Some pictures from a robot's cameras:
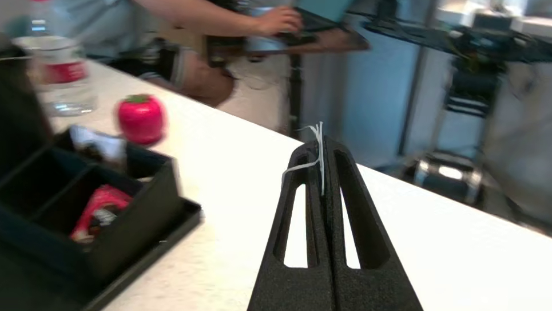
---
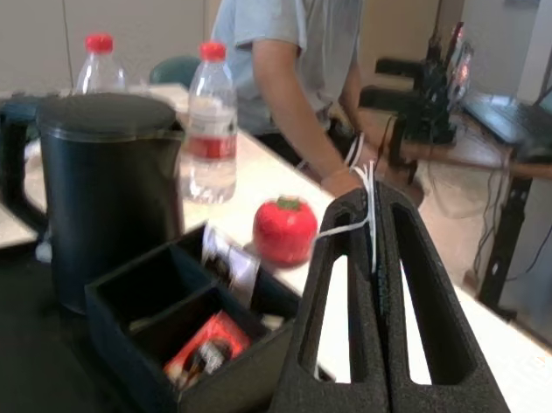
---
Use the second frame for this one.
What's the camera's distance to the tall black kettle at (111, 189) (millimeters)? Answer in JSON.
{"answer_mm": 511}
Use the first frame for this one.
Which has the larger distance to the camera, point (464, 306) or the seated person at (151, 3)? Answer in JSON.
{"answer": "seated person at (151, 3)"}
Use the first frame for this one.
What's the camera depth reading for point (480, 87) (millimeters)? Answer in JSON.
{"answer_mm": 1097}
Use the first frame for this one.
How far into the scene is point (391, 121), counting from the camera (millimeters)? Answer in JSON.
{"answer_mm": 1646}
